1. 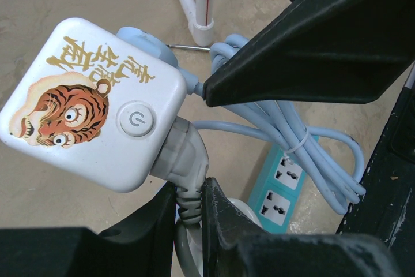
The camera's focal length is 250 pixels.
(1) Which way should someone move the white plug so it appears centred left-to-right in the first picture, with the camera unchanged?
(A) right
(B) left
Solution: A
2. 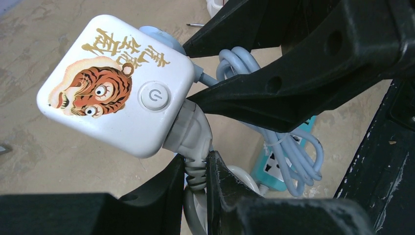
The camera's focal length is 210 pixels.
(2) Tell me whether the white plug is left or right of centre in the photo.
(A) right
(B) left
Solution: B
